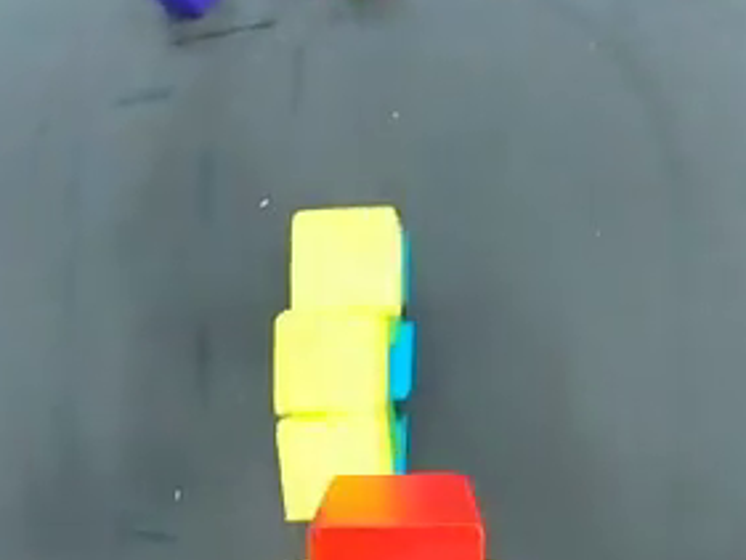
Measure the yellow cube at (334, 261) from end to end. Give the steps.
Physical span ≈ 3.3 cm
Edges: (290, 261), (402, 261)
Span in the image = 402 − 290 = 112 px
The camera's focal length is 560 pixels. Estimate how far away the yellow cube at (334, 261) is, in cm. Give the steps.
Depth = focal length × physical span ÷ span in the image = 560 × 3.3 ÷ 112 = 16.5 cm
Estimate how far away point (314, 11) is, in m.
0.252
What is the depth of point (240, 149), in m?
0.256
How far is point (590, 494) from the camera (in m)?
0.243
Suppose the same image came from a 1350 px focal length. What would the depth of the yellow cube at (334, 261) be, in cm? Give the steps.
Depth = focal length × physical span ÷ span in the image = 1350 × 3.3 ÷ 112 = 39.8 cm
